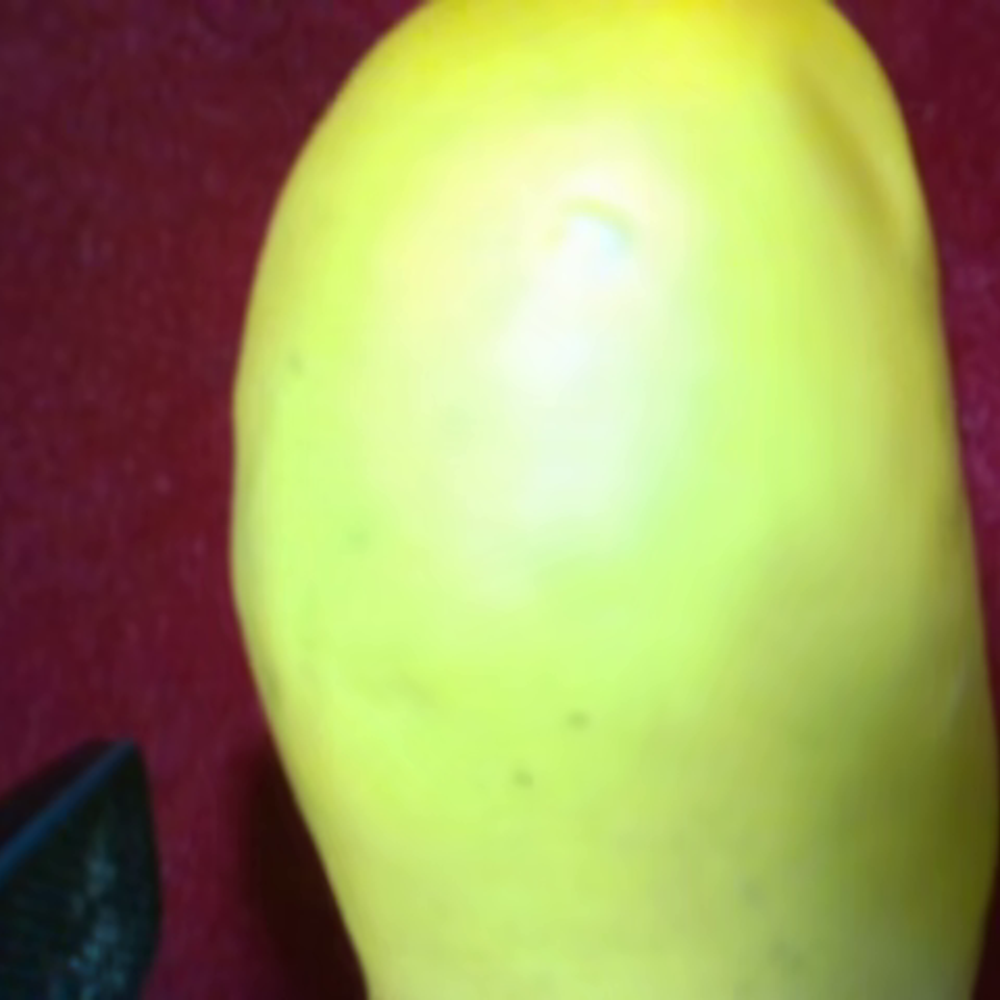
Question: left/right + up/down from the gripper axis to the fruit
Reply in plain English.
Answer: Lining the jaws up with the fruit requires a translation of 0.4 centimeters to the left and 3.5 centimeters up.

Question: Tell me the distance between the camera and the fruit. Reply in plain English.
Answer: The depth of the fruit is 8.8 centimeters.

